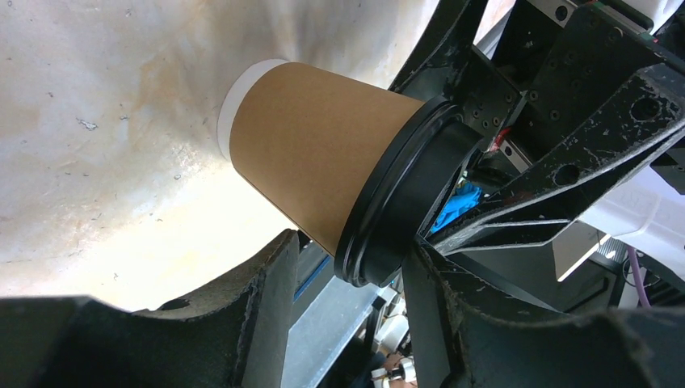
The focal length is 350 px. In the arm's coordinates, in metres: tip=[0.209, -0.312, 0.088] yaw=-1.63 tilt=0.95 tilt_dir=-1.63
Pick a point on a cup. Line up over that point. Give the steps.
Cup: pixel (323, 170)
Where the gripper would land: (228, 165)
Error right in the picture ~ 0.001 m
Error up in the picture ~ 0.034 m
Picture right, in the arm's axes = (cos(yaw), sin(yaw)) = (cos(-1.63), sin(-1.63)) = (-0.059, -0.998)
Picture up, in the arm's axes = (-sin(yaw), cos(yaw)) = (0.998, -0.059)
Move = error right * picture right + error up * picture up = 0.001 * (-0.059, -0.998) + 0.034 * (0.998, -0.059) = (0.034, -0.003) m
Goal = tip + move = (0.209, -0.312) + (0.034, -0.003) = (0.243, -0.315) m
Length of the move = sqrt(0.034**2 + (-0.003)**2) = 0.034 m
Already lined up (within 0.02 m)? 0.034 >= 0.02, so no
